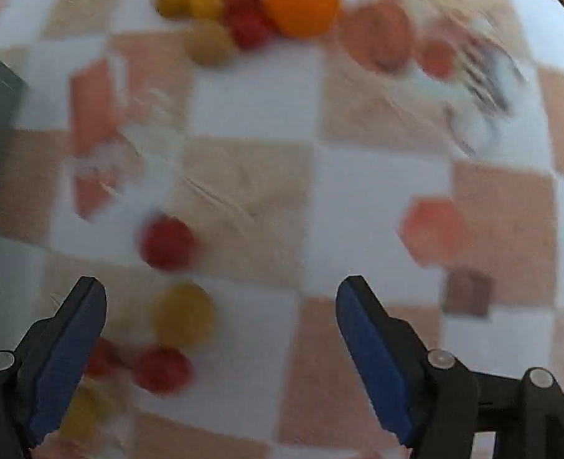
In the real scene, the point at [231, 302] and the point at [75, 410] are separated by 8.6 cm, point to point.
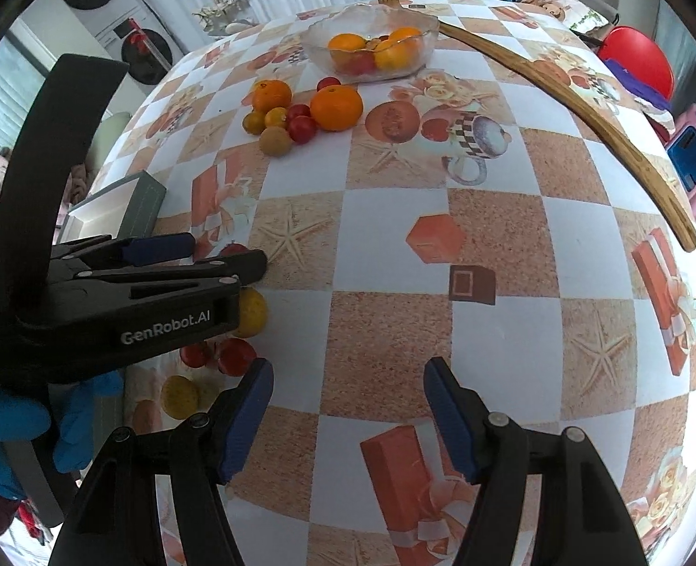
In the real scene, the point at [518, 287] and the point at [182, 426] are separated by 15.9 cm, point to point.
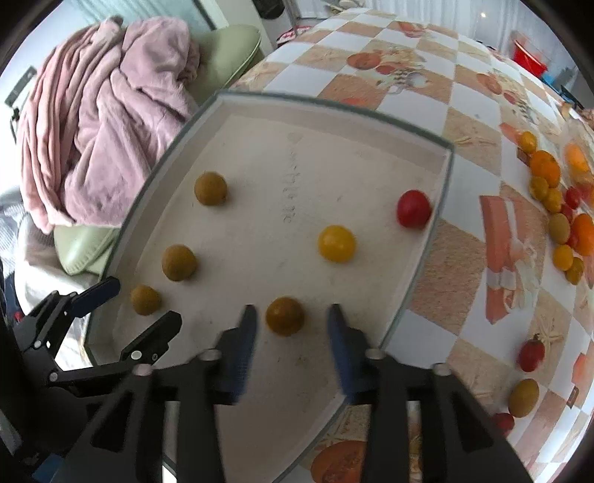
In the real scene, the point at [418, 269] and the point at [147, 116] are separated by 53.6 cm, point to point.
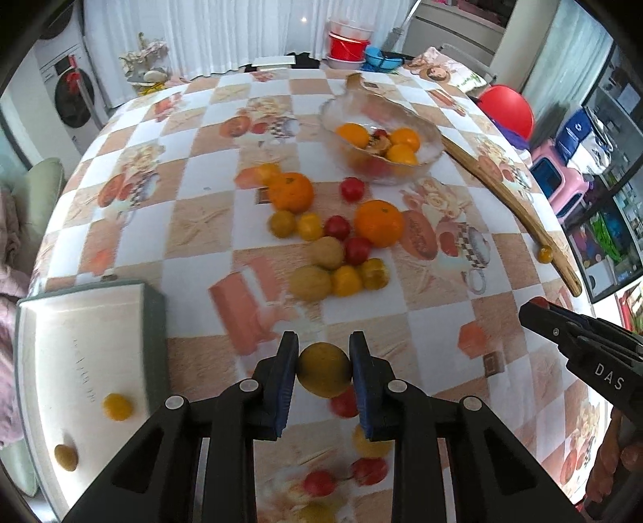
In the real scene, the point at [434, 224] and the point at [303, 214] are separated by 12.2 cm, point to point.
